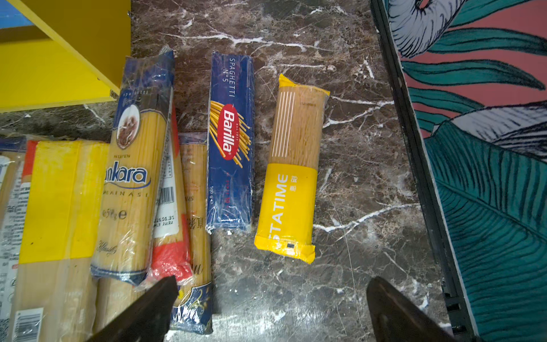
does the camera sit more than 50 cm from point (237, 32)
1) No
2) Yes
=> 1)
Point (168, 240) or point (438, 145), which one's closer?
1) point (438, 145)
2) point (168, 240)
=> 2)
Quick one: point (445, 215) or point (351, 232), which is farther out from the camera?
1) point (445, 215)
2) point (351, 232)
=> 1)
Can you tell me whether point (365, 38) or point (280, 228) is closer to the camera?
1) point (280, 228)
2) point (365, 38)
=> 1)
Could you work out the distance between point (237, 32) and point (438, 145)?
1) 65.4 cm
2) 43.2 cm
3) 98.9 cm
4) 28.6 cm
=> 2)
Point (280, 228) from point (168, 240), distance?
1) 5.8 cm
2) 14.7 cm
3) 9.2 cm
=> 2)
